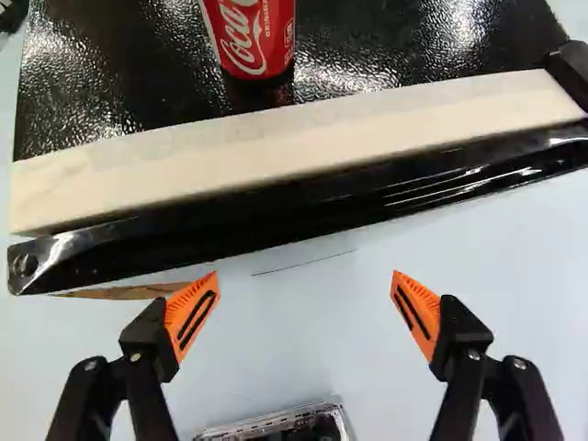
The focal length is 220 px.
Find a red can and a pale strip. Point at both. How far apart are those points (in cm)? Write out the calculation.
Red can: pixel (253, 38), depth ≈ 13.1 cm
Pale strip: pixel (277, 152), depth ≈ 14.8 cm
Offset across the image ≈ 6.5 cm
Depth offset = 14.8 − 13.1 = 1.7 cm
Distance = √(offset across the image² + depth offset²) = √(6.5² + 1.7²) = 6.7 cm
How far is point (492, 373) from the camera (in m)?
0.10
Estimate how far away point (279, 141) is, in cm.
14.9
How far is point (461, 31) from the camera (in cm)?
18.1
